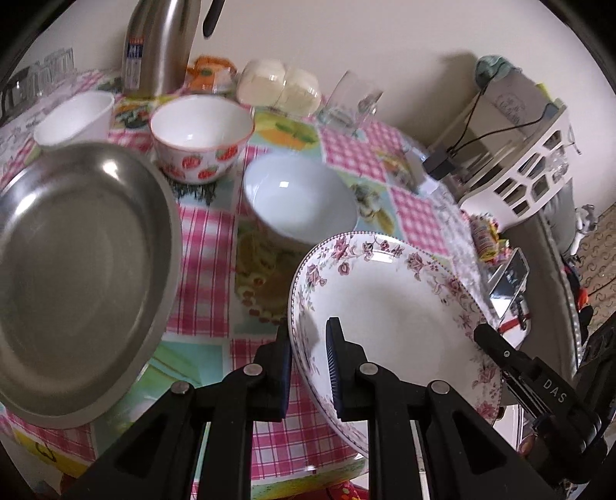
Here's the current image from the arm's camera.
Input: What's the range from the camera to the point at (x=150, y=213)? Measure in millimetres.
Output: ~159 mm
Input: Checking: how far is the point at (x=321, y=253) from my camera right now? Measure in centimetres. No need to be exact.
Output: ~15 cm
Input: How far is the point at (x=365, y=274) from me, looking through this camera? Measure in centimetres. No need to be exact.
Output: ~18 cm
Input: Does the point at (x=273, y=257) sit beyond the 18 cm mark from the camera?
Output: yes
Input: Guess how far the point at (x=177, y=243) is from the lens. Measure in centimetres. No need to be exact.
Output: ~14 cm
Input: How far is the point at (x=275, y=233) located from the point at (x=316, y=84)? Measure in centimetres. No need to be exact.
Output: ~35 cm
